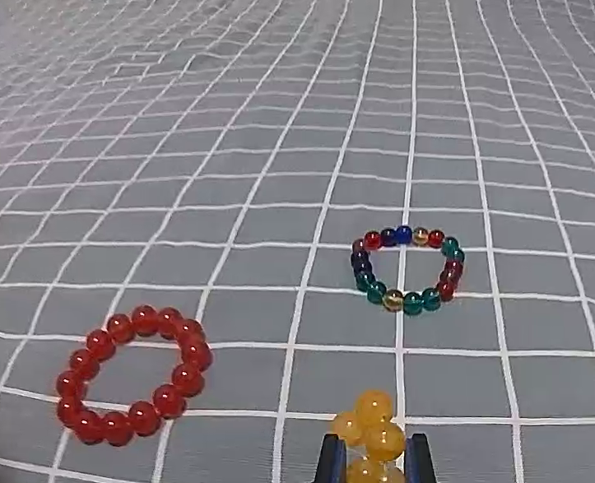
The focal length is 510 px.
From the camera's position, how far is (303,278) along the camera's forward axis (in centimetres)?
26.4

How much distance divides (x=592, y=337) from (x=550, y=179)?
0.152 meters

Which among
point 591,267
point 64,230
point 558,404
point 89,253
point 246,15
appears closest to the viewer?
point 558,404

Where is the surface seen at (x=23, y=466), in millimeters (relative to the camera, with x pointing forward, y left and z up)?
(189, 129, -93)

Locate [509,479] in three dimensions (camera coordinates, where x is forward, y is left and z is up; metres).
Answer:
(0.170, -0.082, -0.092)

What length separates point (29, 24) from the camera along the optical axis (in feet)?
2.674

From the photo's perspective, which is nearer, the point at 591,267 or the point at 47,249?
the point at 591,267

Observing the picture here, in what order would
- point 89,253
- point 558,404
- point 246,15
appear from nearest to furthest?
point 558,404 < point 89,253 < point 246,15

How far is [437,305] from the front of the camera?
24.1 cm

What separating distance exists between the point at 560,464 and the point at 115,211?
301 mm

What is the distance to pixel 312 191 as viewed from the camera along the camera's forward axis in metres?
0.328

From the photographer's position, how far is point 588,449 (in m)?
0.174

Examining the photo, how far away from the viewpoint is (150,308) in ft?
0.805

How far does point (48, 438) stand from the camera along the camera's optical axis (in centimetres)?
19.9

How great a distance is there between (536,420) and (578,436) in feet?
0.066

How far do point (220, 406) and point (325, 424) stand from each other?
47 millimetres

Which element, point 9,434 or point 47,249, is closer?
point 9,434

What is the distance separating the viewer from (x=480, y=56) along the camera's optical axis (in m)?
0.539

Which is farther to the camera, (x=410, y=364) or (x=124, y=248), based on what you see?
(x=124, y=248)

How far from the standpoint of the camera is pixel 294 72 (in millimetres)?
506

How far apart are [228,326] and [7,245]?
0.190 m

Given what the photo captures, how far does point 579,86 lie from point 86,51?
0.636 m

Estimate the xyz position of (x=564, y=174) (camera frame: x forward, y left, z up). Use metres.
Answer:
(0.337, -0.194, 0.056)
